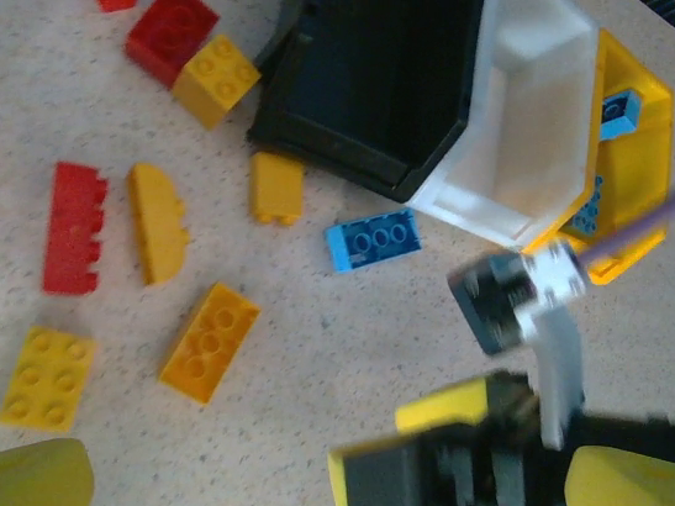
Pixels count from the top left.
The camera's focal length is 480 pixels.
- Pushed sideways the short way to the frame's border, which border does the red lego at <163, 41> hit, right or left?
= left
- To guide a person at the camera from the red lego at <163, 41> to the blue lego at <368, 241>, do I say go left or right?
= right
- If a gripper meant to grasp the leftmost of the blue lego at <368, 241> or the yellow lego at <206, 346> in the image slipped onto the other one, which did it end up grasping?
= the blue lego
